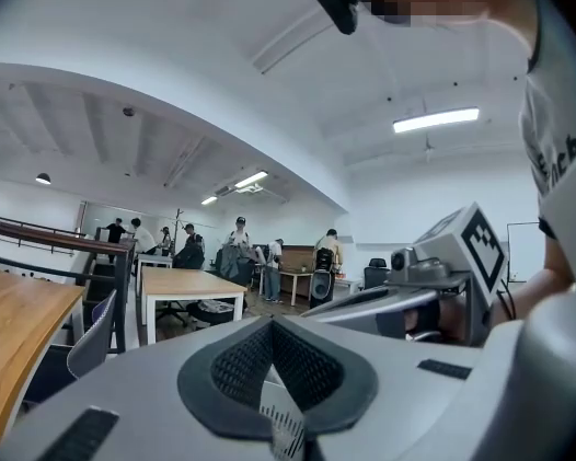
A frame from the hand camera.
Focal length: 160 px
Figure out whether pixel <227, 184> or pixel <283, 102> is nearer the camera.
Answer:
pixel <283, 102>
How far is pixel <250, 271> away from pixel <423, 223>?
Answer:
3.08 m
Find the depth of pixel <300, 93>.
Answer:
2.07 m
